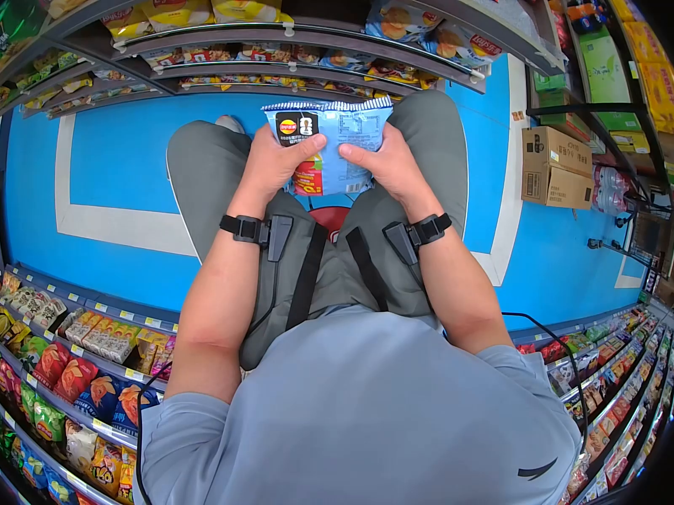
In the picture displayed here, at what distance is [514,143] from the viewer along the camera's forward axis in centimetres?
102.0

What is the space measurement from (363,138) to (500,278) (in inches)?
51.87

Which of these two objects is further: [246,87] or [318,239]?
[246,87]

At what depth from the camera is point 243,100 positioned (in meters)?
0.782

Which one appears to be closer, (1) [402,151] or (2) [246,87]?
(1) [402,151]

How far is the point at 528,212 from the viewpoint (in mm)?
1115

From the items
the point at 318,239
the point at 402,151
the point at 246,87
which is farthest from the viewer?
the point at 246,87

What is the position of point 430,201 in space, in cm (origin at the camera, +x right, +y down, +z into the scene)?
(13.6, -7.2, 35.4)

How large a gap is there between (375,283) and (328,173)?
0.198 metres

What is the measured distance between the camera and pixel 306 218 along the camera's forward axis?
512 millimetres

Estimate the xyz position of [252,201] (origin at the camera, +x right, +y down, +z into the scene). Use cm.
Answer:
(-11.4, -6.9, 33.3)

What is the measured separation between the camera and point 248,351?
1.291ft

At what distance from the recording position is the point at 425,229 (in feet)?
1.187

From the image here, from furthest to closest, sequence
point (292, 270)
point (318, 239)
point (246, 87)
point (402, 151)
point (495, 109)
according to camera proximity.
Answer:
1. point (495, 109)
2. point (246, 87)
3. point (318, 239)
4. point (292, 270)
5. point (402, 151)

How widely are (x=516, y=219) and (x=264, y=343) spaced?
4.482 feet

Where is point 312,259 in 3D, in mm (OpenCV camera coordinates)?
(-45, 13, 470)

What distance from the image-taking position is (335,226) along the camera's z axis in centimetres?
59.2

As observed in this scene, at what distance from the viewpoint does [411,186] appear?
344 mm

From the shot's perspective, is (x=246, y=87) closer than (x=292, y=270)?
No

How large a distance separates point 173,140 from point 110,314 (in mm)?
1028

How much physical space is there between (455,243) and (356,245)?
0.190m

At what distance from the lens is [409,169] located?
338 millimetres

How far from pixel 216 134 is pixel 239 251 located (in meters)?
0.202
